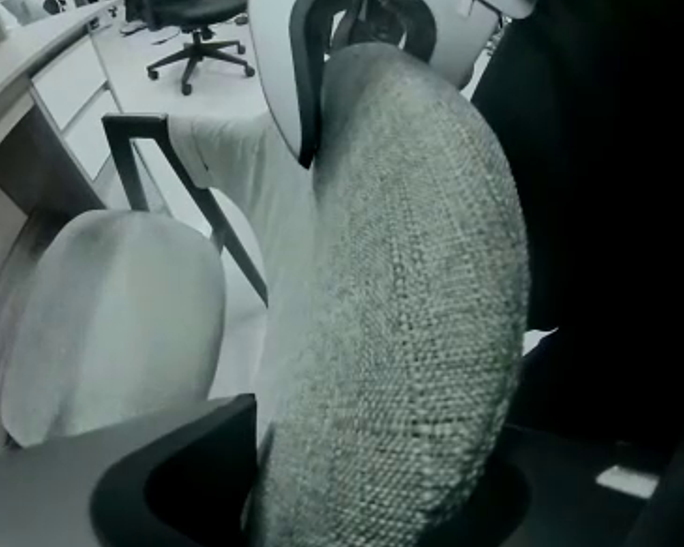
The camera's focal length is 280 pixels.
The offset in depth of pixel (197, 21) relative to pixel (304, 150) is 34.7 inches.
The distance between the camera and pixel (446, 341) comes out to 2.7 inches.
Of pixel (297, 4) and pixel (255, 81), the camera is farther from pixel (255, 81).
Given pixel (491, 347) and pixel (411, 17), the farther one from the lens is pixel (411, 17).
